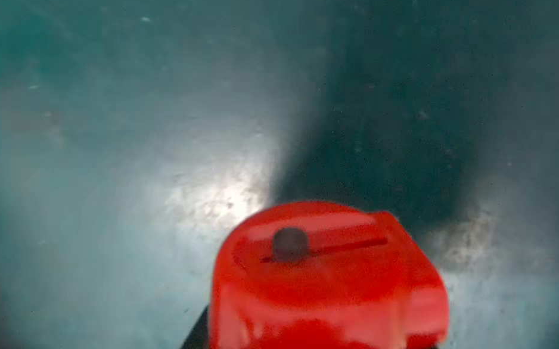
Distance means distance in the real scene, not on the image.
Q: Now find how far the point at (171, 65) is from the point at (96, 50).
A: approximately 0.022 metres
Q: Let me know the depth of the point at (96, 50).
A: approximately 0.107 metres
Q: Find the real distance, not the image one, between the point at (22, 156) and the point at (514, 187).
A: approximately 0.138 metres
Q: what depth is the point at (180, 112) at
A: approximately 0.109 metres
Q: Quick one: depth of the point at (0, 99)?
A: approximately 0.120 metres
